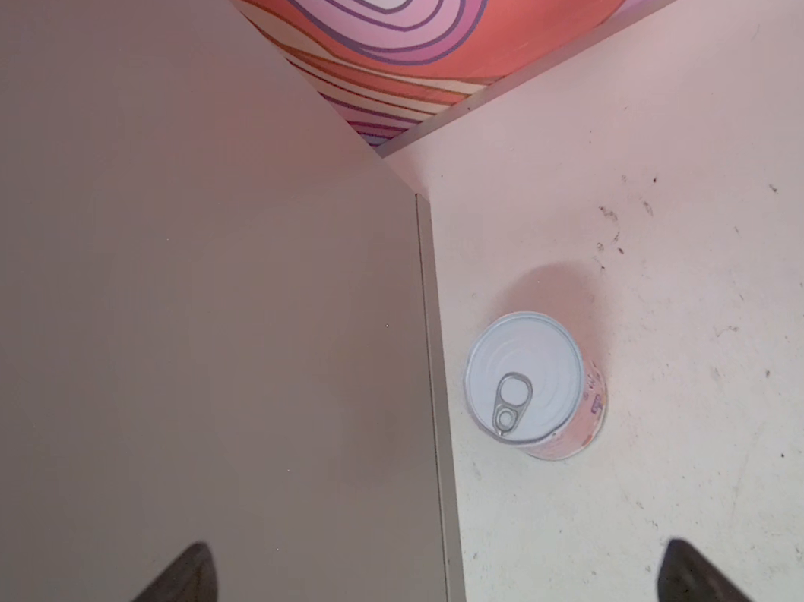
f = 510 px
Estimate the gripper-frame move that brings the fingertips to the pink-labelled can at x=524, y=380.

Right 5.9 centimeters, down 9.7 centimeters, forward 17.9 centimeters.

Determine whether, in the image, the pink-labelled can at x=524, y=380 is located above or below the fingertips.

Above.

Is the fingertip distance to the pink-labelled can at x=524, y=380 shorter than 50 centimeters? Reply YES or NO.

YES.

